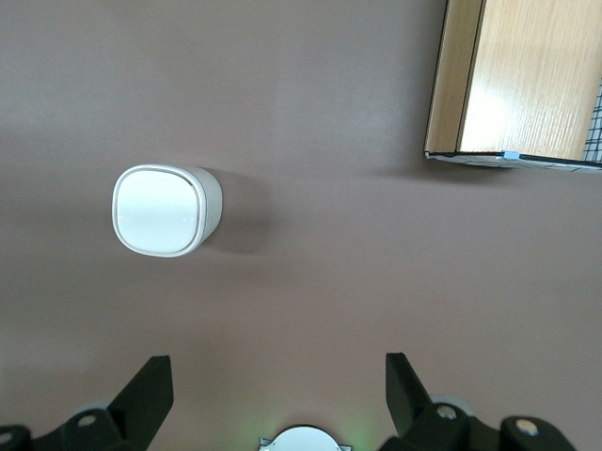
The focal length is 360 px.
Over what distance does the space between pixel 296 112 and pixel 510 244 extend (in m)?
0.437

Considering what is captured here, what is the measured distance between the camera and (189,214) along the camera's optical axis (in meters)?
0.505

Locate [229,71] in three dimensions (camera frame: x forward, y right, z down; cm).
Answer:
(59.1, -12.5, -25.3)

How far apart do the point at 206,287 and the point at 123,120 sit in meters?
0.324

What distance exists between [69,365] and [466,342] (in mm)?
764

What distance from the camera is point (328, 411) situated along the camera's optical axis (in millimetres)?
706

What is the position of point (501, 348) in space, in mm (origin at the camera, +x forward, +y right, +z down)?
(672, 367, 229)

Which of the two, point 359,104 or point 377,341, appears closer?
point 359,104

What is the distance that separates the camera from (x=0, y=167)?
0.631 meters

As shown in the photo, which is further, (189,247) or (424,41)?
(424,41)

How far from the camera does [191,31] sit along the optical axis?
0.581 m

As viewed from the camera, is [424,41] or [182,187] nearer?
[182,187]

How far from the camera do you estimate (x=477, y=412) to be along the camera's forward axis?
699 mm

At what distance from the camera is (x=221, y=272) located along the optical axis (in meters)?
0.658

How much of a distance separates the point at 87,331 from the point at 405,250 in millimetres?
618

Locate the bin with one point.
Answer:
[166,211]

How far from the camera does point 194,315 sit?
0.675 metres

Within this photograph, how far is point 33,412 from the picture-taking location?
72.4cm
